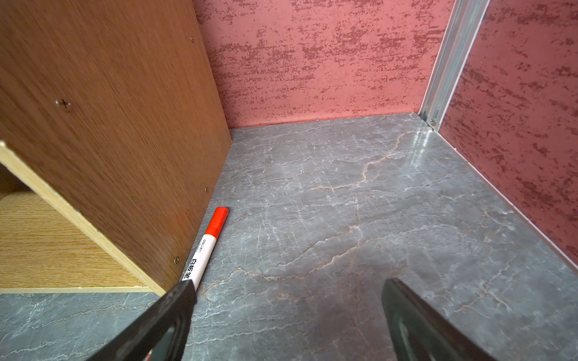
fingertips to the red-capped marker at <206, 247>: 147 millimeters
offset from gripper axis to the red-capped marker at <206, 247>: 85 millimeters left, then 70 millimeters down
